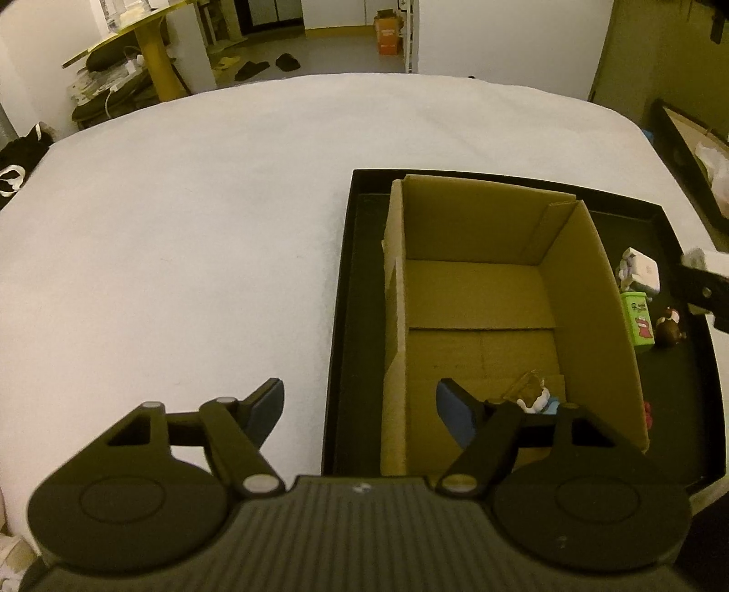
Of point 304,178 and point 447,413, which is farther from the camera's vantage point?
point 304,178

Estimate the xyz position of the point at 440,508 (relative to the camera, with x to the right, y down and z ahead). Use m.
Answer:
(0.014, 0.036, 0.052)

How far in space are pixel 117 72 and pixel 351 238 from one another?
1.513 metres

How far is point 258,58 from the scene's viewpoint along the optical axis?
176.8 cm

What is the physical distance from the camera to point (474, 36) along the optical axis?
1.052 m

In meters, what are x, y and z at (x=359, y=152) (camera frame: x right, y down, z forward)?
(-0.001, -0.195, 0.403)

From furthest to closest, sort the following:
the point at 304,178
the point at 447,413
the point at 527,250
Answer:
the point at 304,178, the point at 527,250, the point at 447,413

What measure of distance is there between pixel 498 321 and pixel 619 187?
1.097 feet

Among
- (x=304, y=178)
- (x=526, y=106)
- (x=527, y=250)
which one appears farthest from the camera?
(x=526, y=106)

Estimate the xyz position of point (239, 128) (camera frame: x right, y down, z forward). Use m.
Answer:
(-0.194, -0.284, 0.466)

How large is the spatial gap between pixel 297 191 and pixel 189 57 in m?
1.546

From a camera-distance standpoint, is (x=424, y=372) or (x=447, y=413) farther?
(x=424, y=372)

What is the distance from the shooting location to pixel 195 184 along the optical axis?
0.398 m

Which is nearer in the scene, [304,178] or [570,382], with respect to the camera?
[570,382]

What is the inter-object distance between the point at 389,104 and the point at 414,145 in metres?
0.129

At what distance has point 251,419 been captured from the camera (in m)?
0.104

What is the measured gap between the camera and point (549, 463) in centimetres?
6.0

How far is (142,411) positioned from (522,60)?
172.6 centimetres

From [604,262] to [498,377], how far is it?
11.7cm

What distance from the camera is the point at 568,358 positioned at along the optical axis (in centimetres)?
22.6

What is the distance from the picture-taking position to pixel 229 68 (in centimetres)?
170.4

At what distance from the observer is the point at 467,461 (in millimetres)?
67

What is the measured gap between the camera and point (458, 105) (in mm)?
468
